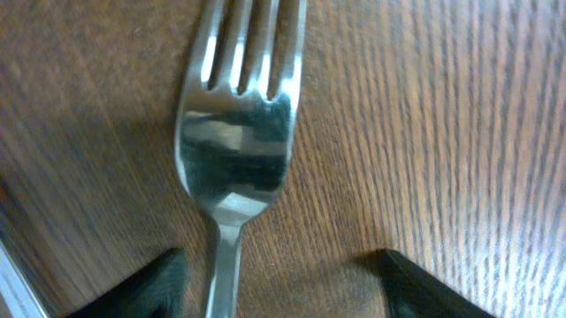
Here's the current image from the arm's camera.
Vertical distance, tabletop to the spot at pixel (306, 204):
0.0 centimetres.
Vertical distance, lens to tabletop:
7.9 centimetres.
